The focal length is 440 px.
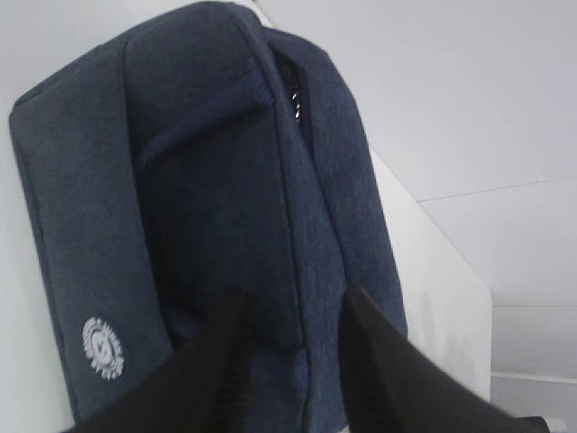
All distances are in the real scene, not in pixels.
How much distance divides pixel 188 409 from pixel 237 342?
0.027 m

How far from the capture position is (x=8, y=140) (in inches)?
7.98

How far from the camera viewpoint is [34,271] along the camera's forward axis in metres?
0.206

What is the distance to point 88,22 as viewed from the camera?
238 mm

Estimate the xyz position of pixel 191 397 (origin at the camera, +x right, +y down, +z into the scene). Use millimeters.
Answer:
(-16, 30, 70)

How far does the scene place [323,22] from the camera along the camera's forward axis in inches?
15.89

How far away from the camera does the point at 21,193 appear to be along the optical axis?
20.5cm

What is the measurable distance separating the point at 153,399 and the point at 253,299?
55 millimetres

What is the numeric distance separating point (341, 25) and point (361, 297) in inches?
13.69

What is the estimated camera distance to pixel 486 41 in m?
0.390

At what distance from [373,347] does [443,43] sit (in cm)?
37.8

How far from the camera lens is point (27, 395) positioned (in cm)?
19.8

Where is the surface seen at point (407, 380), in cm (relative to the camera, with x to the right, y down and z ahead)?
(2.0, 3.0, 7.6)

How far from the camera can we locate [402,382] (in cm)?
7.5

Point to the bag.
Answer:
(208, 180)

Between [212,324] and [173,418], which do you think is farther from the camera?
[212,324]

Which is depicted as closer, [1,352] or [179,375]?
[179,375]

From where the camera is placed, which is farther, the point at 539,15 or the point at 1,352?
the point at 539,15
